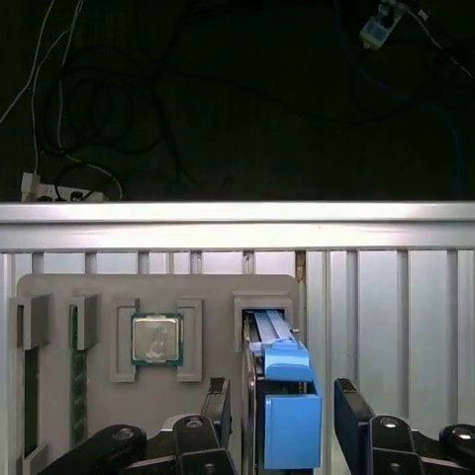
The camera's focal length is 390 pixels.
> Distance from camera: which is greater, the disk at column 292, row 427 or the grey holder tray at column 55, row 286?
The grey holder tray.
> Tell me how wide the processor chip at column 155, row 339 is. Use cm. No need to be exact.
3 cm.
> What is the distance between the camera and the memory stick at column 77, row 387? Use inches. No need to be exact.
11 in.
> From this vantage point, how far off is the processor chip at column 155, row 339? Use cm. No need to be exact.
28 cm.
